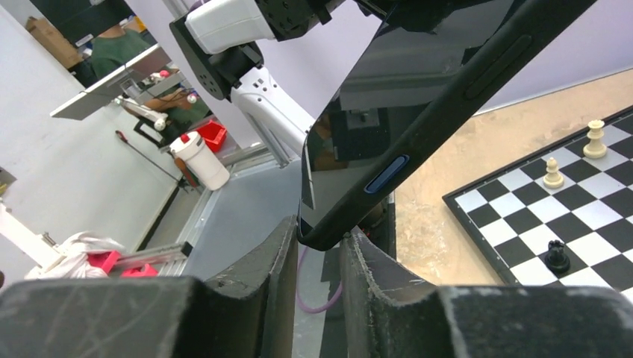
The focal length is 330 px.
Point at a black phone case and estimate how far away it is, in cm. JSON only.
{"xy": [543, 16], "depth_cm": 6.9}
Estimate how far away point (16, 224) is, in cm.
77.1
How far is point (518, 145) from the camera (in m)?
0.56
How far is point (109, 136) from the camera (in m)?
2.55
